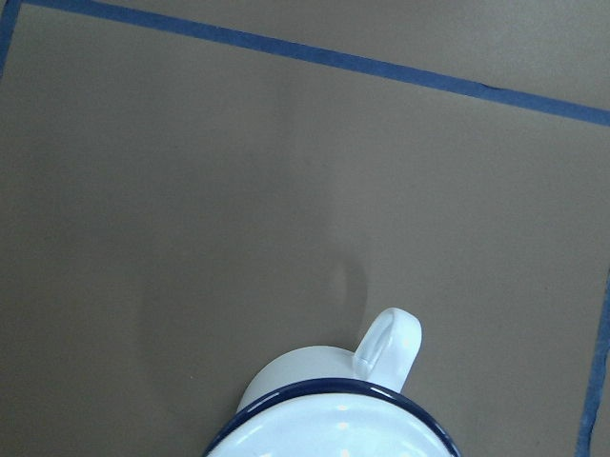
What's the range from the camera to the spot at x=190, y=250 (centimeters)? 26.8cm.
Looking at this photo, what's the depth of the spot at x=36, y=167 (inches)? 10.6in.
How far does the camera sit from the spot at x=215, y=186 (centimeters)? 27.0cm.
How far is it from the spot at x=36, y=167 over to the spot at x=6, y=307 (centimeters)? 8.7cm.
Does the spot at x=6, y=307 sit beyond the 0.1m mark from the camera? Yes.
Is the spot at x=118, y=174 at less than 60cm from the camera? Yes.
